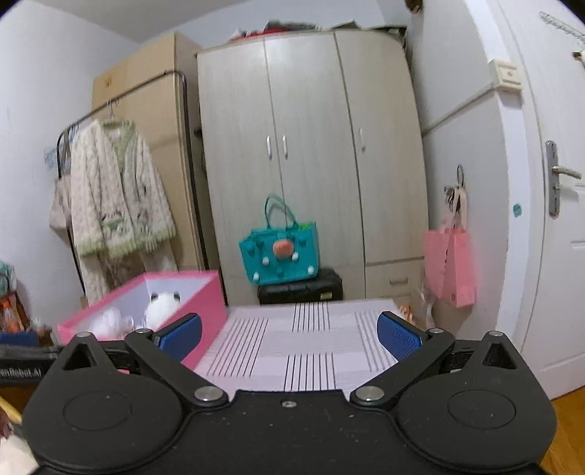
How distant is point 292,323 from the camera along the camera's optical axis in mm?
525

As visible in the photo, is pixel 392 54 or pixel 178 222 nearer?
pixel 392 54

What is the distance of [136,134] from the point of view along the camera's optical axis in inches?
43.98

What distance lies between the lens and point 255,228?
1.265 metres

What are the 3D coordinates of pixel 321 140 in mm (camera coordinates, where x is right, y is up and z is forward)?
(153, 516, 1155)

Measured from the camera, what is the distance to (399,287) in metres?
1.303

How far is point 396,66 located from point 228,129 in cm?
89.9

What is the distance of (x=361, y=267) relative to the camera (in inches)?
50.67

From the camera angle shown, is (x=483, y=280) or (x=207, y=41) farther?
(x=207, y=41)

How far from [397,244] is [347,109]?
2.268 ft

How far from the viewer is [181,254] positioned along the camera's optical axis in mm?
1441

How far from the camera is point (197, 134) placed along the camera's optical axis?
1435 millimetres

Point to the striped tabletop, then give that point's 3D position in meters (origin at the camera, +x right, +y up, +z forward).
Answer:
(311, 351), at (0.038, -0.157, 0.423)

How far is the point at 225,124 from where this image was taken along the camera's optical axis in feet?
3.791

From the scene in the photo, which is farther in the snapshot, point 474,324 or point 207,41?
point 207,41

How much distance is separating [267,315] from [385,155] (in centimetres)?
96.8

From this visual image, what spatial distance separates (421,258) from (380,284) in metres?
0.248

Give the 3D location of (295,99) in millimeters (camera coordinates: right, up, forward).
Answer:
(33, 717, 1112)
